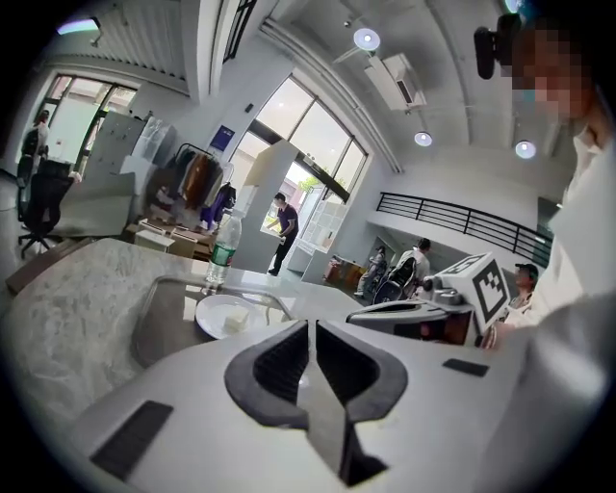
Q1. Which one is more distant from the lens: the spot at pixel x=270, y=151 or the spot at pixel x=318, y=150?
A1. The spot at pixel x=318, y=150.

Q2. dist the spot at pixel x=258, y=116 to the spot at pixel x=211, y=258?
A2. ~3.78 m.

Q3. I'm trying to figure out if the spot at pixel x=354, y=186 or the spot at pixel x=211, y=258 is closer to the camera. Which?
A3. The spot at pixel x=211, y=258.

Q4. Need depth of the spot at pixel x=219, y=245 from the camera.
A4. ~0.37 m.

Q5. camera to the spot at pixel x=258, y=116 distance pls
A5. ~2.54 m.

Q6. The spot at pixel x=346, y=190 — depth?
A6. ~4.53 m.

